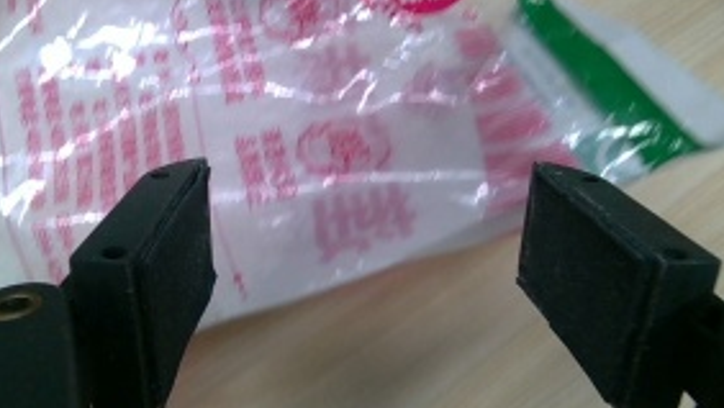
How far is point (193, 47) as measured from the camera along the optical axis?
131mm

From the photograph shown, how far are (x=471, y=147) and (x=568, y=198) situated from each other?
33 millimetres

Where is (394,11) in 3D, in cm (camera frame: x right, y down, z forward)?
(0.8, -4.7, 13.8)

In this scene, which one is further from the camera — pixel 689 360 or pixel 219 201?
pixel 219 201

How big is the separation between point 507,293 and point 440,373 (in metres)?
0.027

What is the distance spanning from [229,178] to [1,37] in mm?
65

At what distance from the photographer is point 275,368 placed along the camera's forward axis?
0.136 metres

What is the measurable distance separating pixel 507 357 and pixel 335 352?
42 mm

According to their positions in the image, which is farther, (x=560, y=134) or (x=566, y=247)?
(x=560, y=134)

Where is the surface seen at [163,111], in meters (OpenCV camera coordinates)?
(-0.046, -0.021, 0.127)

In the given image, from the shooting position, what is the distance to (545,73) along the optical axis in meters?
0.131

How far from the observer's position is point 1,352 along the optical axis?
58mm

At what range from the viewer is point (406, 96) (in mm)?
126

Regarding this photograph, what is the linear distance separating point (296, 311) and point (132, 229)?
7.5 cm

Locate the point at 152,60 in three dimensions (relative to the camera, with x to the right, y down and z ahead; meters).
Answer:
(-0.050, -0.034, 0.129)

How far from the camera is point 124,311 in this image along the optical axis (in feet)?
0.221

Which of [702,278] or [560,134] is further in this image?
[560,134]

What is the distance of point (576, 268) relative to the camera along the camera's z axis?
91mm

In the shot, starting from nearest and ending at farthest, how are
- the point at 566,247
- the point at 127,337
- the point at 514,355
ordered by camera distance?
1. the point at 127,337
2. the point at 566,247
3. the point at 514,355

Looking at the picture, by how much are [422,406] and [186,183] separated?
3.14 inches

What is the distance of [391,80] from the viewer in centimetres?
12.9

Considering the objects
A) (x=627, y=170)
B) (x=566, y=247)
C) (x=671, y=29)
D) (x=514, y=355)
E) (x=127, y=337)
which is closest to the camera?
(x=127, y=337)

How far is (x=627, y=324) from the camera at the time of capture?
79mm
